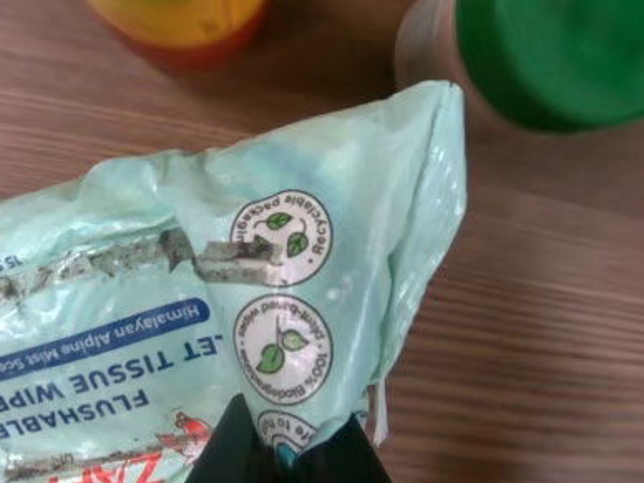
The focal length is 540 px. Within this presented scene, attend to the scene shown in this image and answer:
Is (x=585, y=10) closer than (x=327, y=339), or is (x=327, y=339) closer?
(x=327, y=339)

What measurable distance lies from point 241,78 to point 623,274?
19.2 cm

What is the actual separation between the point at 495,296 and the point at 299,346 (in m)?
0.183

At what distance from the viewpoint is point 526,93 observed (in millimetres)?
145

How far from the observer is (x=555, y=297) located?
24.7 centimetres

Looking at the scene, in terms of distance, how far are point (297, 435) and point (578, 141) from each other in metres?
0.216

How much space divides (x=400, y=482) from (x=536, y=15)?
0.634ft

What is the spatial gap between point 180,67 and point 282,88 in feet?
0.134

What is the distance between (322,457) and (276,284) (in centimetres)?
2.4

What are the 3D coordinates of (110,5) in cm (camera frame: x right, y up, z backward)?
(-6.0, 6.7, -14.7)

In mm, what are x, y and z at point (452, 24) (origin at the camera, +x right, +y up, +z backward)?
(37, 63, -156)

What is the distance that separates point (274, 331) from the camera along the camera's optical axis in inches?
3.04

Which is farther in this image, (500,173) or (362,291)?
(500,173)

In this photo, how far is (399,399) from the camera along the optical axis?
0.237 meters

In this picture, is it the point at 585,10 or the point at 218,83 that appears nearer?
the point at 585,10

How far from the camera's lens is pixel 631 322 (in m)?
0.257

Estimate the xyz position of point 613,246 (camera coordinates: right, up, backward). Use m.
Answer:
(0.132, -0.002, -0.251)

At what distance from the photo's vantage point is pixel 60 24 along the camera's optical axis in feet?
0.644

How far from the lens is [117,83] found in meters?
0.202

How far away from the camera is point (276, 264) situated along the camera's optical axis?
0.078 metres

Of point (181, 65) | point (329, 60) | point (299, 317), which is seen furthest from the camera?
point (329, 60)

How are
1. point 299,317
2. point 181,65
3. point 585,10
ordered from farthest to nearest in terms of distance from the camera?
point 181,65
point 585,10
point 299,317

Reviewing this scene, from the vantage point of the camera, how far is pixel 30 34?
0.194 meters
